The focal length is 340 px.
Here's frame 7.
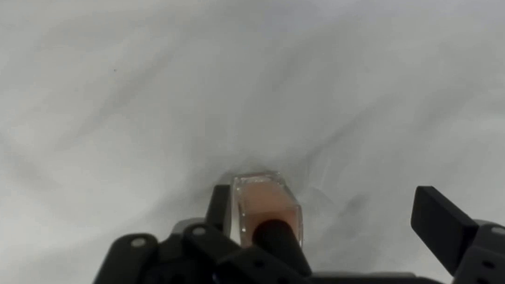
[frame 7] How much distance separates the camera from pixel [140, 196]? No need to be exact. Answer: 18 centimeters.
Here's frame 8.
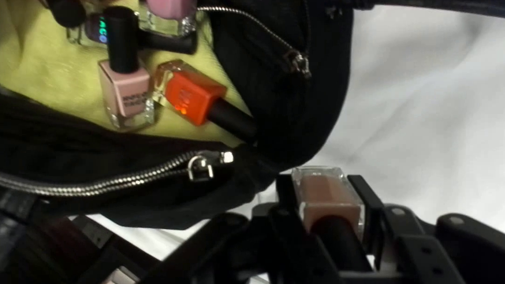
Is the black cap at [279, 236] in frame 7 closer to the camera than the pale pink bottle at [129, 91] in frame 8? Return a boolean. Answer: True
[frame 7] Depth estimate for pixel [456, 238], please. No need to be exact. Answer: 12 centimeters.
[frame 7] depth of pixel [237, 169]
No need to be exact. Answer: 18 centimeters.
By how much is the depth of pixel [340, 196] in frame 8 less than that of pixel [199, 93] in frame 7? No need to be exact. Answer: 3 centimeters.
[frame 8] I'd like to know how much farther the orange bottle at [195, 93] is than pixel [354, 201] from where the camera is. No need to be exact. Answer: 9 centimeters.
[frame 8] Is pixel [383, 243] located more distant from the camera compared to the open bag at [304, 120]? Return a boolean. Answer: False
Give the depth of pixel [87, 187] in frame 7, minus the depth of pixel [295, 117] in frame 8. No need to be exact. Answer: -5 centimeters.
